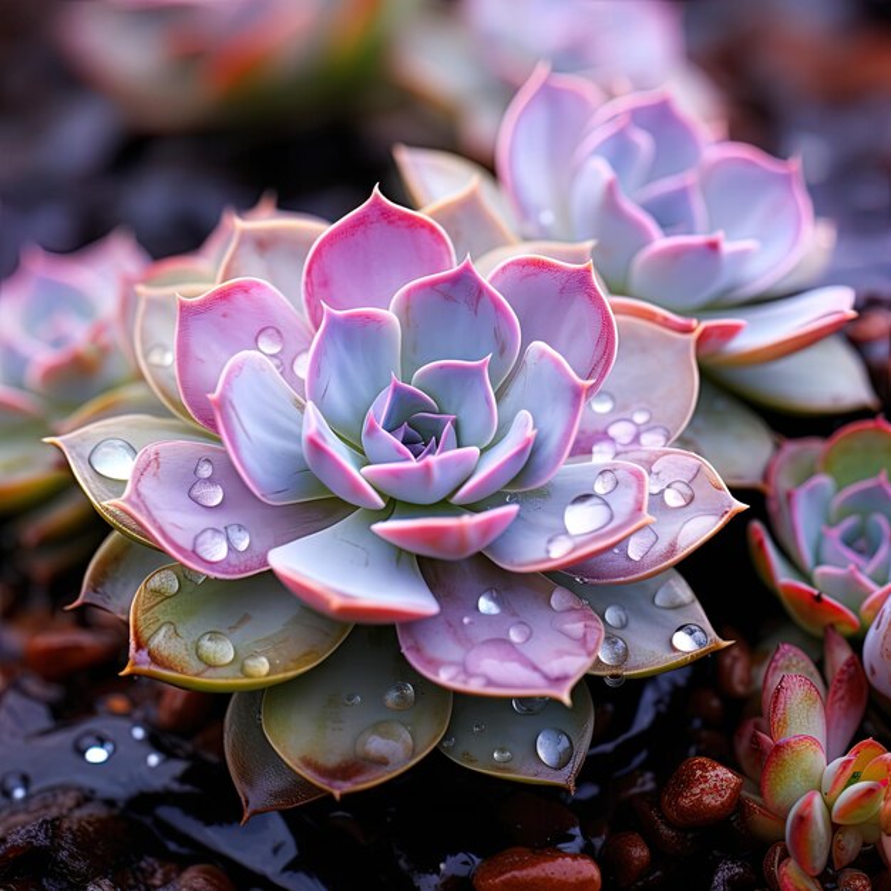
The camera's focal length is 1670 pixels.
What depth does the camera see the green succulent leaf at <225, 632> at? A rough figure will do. The green succulent leaf at <225, 632> sits about 9 in away.
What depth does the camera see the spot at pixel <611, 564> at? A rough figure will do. The spot at pixel <611, 564> sits about 9 in away.
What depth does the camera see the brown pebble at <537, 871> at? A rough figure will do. The brown pebble at <537, 871> sits about 10 in away.
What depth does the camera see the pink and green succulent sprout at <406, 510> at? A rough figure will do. The pink and green succulent sprout at <406, 510> sits about 9 in away.
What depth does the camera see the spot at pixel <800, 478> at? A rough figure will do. The spot at pixel <800, 478> sits about 11 in away.
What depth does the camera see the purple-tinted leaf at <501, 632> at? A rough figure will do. The purple-tinted leaf at <501, 632> sits about 9 in away.
